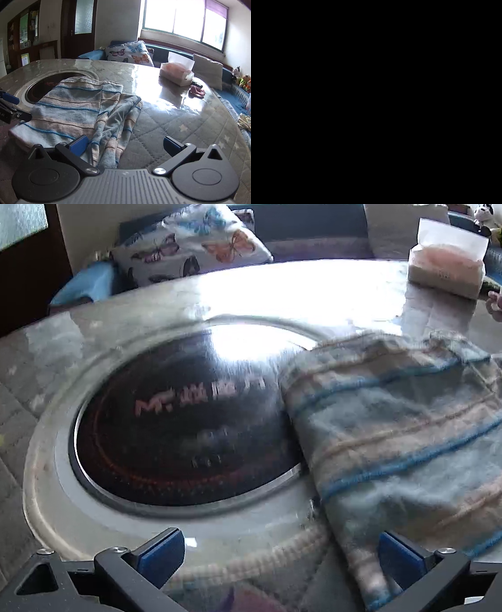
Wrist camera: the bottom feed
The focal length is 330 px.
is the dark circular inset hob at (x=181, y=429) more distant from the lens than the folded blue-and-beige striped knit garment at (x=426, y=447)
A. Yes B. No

A

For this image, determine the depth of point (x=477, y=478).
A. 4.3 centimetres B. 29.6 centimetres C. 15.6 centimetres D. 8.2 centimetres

C

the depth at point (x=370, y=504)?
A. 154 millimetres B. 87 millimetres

A

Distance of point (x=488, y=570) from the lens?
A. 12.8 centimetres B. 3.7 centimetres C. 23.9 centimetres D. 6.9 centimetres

D

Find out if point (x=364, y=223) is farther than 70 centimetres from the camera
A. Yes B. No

A

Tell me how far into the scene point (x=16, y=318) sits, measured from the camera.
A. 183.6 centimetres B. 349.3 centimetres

A

